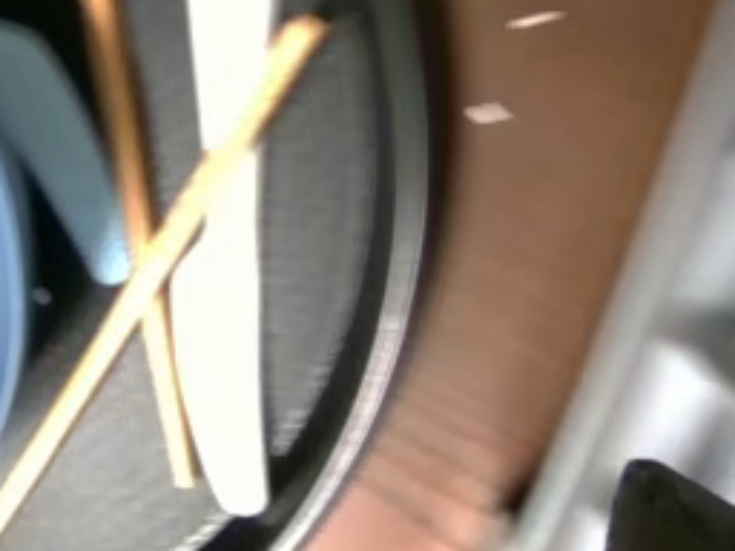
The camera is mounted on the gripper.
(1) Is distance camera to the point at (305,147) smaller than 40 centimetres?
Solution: Yes
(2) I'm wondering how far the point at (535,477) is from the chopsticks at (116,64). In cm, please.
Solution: Approx. 15.5 centimetres
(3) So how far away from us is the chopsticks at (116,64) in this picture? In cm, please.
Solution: Approx. 22.9 centimetres
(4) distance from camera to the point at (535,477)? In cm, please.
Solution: Approx. 26.3 centimetres
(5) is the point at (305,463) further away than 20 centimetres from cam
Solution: Yes
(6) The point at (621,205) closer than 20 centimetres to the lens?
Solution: No
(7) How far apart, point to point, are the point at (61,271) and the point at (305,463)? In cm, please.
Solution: Approx. 8.4 centimetres
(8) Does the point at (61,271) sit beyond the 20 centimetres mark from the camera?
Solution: Yes
